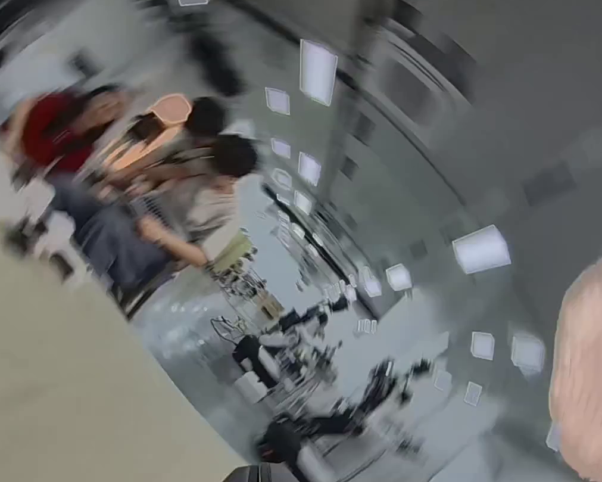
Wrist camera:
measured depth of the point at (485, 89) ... 2.9 metres.
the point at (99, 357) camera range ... 0.6 metres.
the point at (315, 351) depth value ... 4.1 metres.
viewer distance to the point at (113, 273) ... 1.2 metres.
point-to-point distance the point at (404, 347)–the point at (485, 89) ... 4.5 metres.
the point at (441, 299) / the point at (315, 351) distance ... 3.3 metres.
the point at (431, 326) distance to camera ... 6.0 metres.
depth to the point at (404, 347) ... 5.8 metres.
